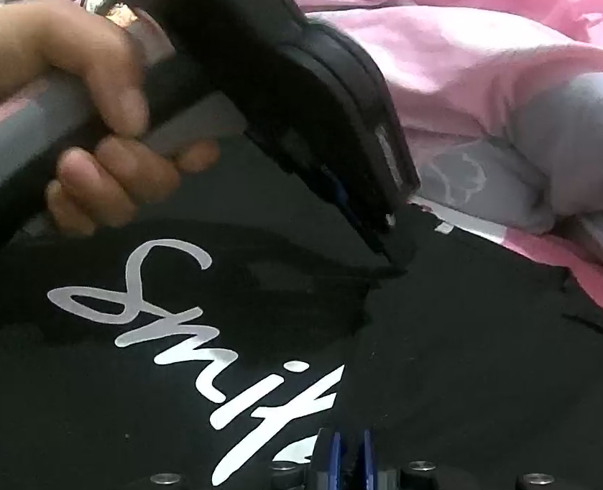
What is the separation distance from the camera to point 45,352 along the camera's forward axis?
0.561ft

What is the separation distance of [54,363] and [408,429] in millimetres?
122

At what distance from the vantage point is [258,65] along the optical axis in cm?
16.3

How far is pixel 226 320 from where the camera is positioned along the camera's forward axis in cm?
21.5

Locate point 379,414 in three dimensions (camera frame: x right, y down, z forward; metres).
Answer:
(0.026, 0.057, 0.175)

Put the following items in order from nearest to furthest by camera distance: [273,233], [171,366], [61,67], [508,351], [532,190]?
[61,67], [171,366], [508,351], [273,233], [532,190]

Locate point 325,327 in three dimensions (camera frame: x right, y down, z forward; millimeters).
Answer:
(10, 34, 226)

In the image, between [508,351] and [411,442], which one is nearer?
[411,442]

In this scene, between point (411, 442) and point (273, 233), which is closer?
point (411, 442)

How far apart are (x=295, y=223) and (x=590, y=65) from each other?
0.220 m

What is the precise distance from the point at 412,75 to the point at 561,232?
179mm

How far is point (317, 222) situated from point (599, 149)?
0.624 ft

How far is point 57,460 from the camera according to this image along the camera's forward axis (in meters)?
0.133

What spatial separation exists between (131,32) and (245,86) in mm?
44

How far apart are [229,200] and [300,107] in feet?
0.492

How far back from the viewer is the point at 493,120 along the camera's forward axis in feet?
1.225

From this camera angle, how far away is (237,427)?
164mm

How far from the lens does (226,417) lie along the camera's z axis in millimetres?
167

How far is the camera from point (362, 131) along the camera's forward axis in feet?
0.549

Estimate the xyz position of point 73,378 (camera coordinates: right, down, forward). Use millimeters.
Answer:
(-77, 42, 165)

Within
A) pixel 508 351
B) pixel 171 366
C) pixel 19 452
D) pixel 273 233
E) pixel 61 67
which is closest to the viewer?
pixel 19 452

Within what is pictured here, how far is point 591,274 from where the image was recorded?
0.355 m

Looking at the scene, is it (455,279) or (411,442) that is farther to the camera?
(455,279)
